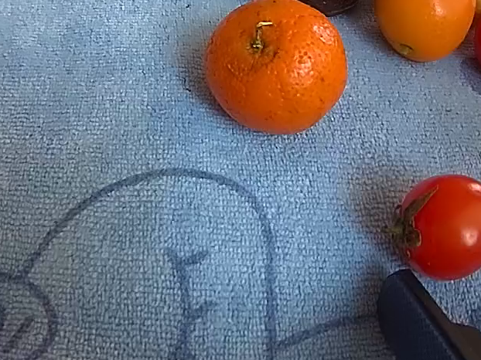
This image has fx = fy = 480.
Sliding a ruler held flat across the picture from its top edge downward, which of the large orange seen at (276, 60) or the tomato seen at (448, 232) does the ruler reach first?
The large orange
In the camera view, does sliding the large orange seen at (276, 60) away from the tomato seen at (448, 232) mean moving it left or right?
Left
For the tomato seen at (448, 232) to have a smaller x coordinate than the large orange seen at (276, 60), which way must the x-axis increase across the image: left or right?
Left
